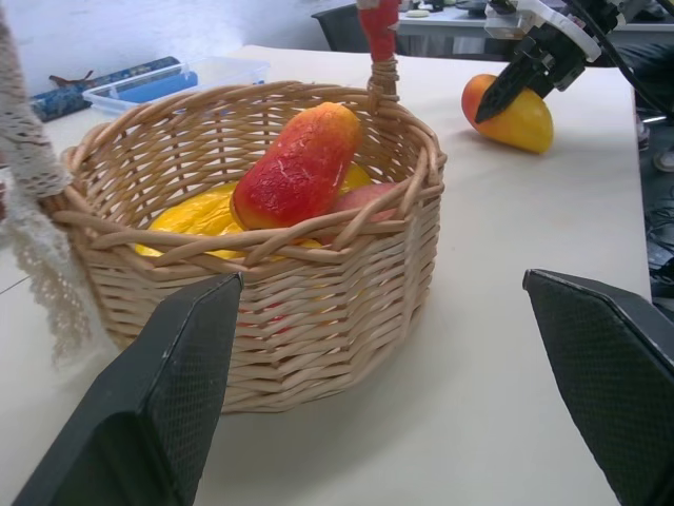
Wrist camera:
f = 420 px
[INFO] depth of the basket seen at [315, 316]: 0.17 meters
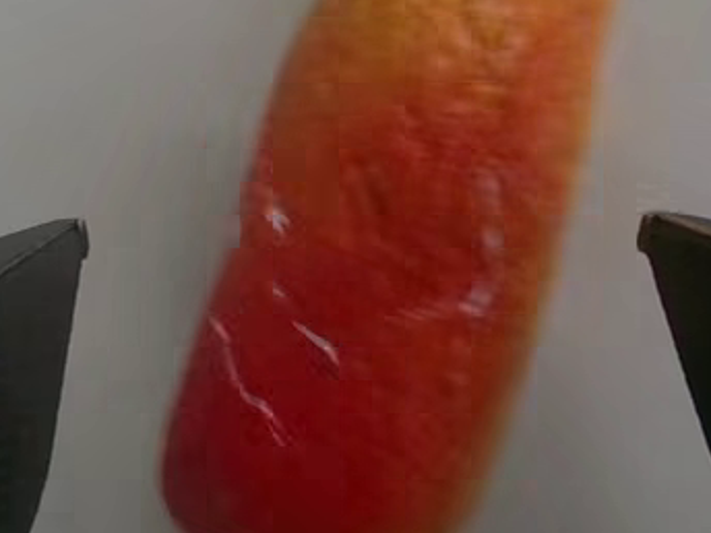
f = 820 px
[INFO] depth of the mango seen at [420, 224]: 0.10 meters
